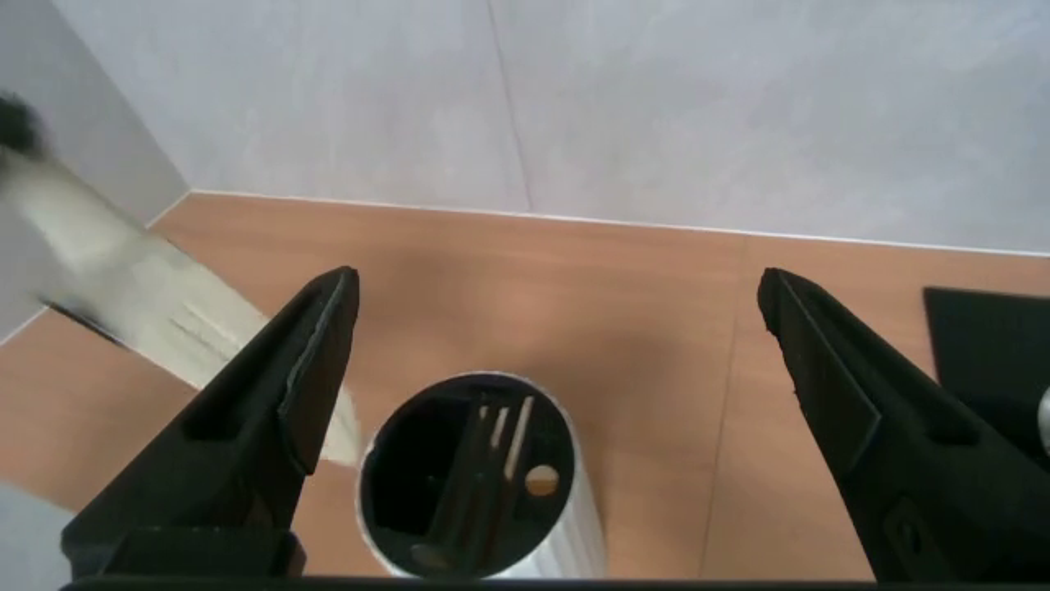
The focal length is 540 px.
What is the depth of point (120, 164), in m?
1.013
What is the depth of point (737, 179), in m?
0.682
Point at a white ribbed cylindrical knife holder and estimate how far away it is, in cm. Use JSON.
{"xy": [476, 498], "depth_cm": 31.9}
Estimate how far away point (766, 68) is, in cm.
56.8
